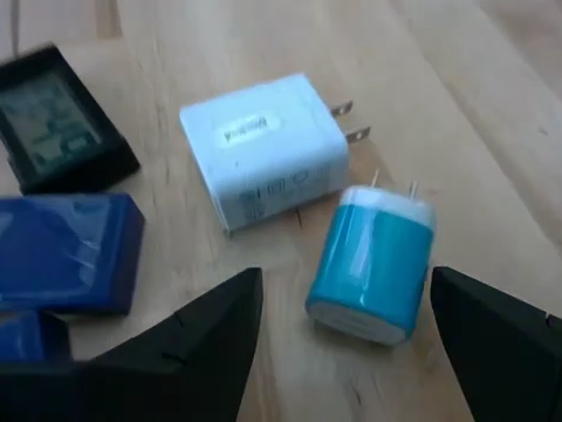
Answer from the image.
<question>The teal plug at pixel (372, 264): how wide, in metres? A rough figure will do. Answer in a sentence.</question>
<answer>The real-world width of the teal plug at pixel (372, 264) is close to 0.03 metres.</answer>
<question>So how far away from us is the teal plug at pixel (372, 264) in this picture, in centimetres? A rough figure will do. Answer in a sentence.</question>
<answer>The z-distance from the camera to the teal plug at pixel (372, 264) is 9 centimetres.</answer>
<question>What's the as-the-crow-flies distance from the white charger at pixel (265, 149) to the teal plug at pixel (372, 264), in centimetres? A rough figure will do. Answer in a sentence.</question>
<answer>The teal plug at pixel (372, 264) lies at a distance from the white charger at pixel (265, 149) of about 4 centimetres.</answer>
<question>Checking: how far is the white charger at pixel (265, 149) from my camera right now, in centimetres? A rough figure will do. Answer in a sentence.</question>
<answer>From the lens, the white charger at pixel (265, 149) is about 11 centimetres away.</answer>
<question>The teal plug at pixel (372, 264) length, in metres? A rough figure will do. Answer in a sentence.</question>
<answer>Taking its longest dimension, the teal plug at pixel (372, 264) measures about 0.04 metres.</answer>
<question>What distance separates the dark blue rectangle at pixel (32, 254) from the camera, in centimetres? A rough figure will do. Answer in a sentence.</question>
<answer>The dark blue rectangle at pixel (32, 254) lies at roughly 10 centimetres from the camera.</answer>
